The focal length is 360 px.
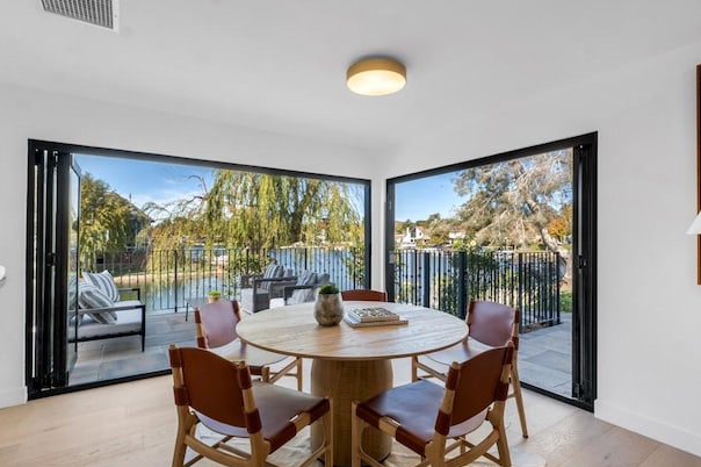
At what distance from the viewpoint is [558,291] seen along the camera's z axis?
3.22 meters

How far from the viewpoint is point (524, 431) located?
2.22 metres

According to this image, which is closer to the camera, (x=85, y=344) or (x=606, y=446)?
(x=606, y=446)

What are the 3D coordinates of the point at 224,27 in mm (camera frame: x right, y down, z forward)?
(-662, -1082, 1904)

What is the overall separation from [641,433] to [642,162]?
1691 millimetres

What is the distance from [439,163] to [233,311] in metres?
2.46

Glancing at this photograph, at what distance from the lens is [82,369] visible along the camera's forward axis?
3.22 meters

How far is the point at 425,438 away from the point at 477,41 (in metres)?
2.01

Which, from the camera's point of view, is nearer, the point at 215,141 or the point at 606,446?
the point at 606,446

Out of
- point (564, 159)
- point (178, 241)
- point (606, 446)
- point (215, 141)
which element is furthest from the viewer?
point (178, 241)

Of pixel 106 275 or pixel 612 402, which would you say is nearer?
pixel 612 402

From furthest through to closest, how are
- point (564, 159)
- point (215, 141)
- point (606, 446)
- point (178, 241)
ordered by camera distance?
1. point (178, 241)
2. point (215, 141)
3. point (564, 159)
4. point (606, 446)

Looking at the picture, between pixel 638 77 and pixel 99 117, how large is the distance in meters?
3.91

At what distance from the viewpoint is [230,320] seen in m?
2.46

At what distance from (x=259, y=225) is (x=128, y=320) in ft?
5.66

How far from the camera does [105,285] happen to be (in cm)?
382

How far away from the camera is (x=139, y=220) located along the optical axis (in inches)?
159

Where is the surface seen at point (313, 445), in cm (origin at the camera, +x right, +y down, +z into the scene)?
(-20, 118, 200)

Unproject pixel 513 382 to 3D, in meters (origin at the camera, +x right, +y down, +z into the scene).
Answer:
(1.01, 0.93, 2.24)

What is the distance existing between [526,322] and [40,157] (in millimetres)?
4619

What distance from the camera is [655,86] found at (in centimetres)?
222

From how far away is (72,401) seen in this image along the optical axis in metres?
2.68

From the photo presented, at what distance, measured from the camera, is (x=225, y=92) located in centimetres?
275
